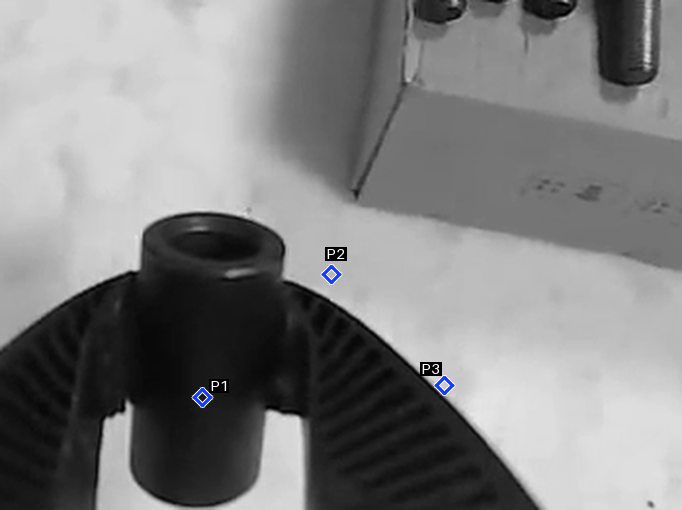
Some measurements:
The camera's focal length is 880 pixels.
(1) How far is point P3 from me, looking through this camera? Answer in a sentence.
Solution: From where the picture was taken, point P3 is about 19.8 cm away.
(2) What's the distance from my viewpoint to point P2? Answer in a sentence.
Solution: In camera coordinates, point P2 has a depth of 20.5 cm.
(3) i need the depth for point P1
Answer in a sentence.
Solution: Point P1 lies at roughly 12.3 cm from the camera.
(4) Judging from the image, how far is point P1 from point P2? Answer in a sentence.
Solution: Measured in 3D, the distance from point P1 to point P2 is 8.5 cm.
